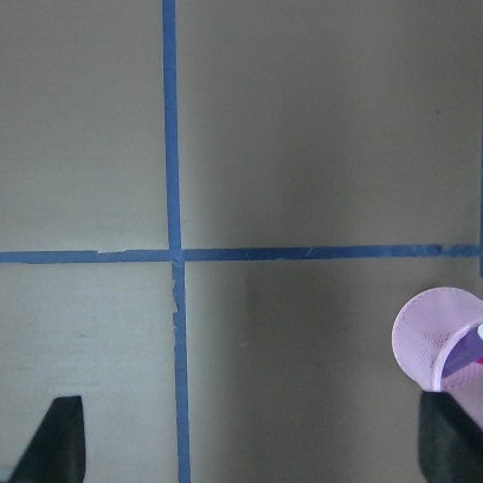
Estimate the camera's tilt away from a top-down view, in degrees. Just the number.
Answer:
8
